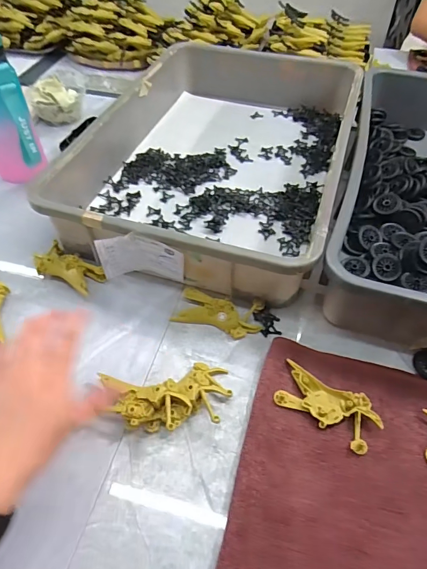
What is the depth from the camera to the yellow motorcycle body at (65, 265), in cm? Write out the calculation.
Opposite edges: (48, 250), (103, 282)
Physical size parallel to the image plane ≈ 8.3 cm
Size in pixels = √((103 - 48)² + (282 - 250)²) = 64 px
Focal length ≈ 410 px
Distance from the camera = focal length · physical size / size in pixels = 410 · 8.3 / 64 = 53.2 cm
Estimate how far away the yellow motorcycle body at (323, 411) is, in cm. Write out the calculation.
Opposite edges: (286, 362), (383, 422)
Physical size parallel to the image plane ≈ 11.5 cm
Size in pixels = √((383 - 286)² + (422 - 362)²) = 114 px
Distance from the camera = focal length · physical size / size in pixels = 410 · 11.5 / 114 = 41.4 cm
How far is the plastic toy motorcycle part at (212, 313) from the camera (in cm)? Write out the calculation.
Opposite edges: (179, 311), (261, 329)
Physical size parallel to the image plane ≈ 10.2 cm
Size in pixels = √((261 - 179)² + (329 - 311)²) = 84 px
Distance from the camera = focal length · physical size / size in pixels = 410 · 10.2 / 84 = 49.8 cm
